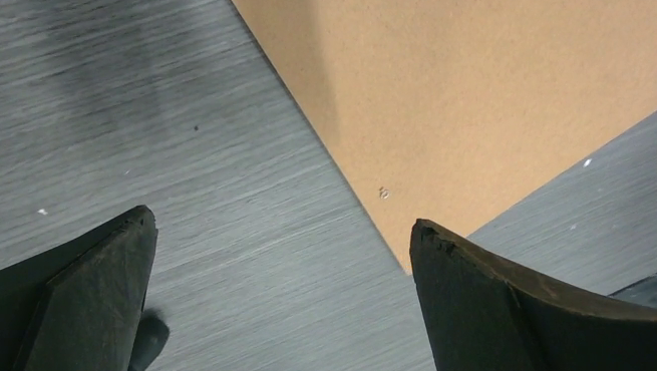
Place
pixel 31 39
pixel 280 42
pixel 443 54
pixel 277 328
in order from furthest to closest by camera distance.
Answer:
pixel 277 328 → pixel 443 54 → pixel 280 42 → pixel 31 39

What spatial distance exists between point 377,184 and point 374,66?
65 millimetres

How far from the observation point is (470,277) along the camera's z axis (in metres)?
0.10

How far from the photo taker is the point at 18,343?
0.07m

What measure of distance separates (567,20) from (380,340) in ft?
0.76

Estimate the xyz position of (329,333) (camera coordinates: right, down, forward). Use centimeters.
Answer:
(0.0, 9.8, 29.0)

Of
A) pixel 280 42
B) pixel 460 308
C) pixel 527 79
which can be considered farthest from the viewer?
pixel 527 79

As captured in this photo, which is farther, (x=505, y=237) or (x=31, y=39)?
(x=505, y=237)

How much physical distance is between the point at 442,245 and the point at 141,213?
9.2cm

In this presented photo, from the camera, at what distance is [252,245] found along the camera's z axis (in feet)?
0.71

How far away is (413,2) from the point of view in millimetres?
174

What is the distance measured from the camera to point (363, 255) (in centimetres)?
25.7

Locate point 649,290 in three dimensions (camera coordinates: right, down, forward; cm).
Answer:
(31.9, 10.4, 46.1)

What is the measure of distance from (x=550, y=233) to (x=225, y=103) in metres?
0.26

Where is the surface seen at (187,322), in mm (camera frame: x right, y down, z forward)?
(-77, 74, 232)

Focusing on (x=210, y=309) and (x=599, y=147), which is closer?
(x=210, y=309)

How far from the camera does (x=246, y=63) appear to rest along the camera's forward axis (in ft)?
0.53

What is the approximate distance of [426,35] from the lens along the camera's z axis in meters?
0.18

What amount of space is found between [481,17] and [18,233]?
0.702 ft

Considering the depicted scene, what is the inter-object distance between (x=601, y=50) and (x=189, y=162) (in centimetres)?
21.5

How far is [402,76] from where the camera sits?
0.631ft

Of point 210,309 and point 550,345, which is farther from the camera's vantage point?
point 210,309

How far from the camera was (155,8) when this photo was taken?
13.9 centimetres
